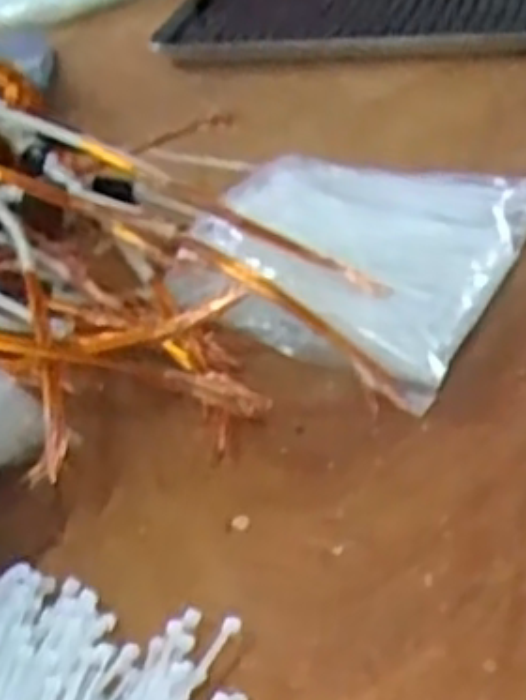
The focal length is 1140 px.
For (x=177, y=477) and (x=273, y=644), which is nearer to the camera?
(x=273, y=644)

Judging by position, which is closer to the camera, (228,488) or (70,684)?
(70,684)

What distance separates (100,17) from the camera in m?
1.240

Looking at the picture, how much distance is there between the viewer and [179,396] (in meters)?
0.628

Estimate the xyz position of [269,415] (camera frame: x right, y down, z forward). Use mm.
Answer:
(4, 36, 614)

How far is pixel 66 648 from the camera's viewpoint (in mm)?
473

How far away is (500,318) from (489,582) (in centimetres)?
21.1

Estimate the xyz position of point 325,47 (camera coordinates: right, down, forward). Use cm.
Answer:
(5.7, -27.0, 103.2)

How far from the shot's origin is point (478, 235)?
71.7cm

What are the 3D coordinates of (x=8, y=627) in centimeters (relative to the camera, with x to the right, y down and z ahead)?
(-10.6, 11.7, 48.6)

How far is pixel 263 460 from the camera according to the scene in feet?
1.926

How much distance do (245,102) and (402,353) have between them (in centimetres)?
46.1

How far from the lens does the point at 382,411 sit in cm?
61.4

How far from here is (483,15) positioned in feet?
3.968

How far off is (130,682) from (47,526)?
0.125 meters

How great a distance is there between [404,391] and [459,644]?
0.177 metres

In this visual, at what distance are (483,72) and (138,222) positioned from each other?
1.517ft

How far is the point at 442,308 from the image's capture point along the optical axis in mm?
639

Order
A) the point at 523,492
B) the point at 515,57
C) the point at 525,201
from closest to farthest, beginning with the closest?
the point at 523,492
the point at 525,201
the point at 515,57

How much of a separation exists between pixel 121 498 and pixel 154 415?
6.4cm

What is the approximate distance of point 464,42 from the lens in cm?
102.2

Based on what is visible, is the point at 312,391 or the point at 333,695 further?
the point at 312,391

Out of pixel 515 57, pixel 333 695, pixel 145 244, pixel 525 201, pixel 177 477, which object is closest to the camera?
pixel 333 695
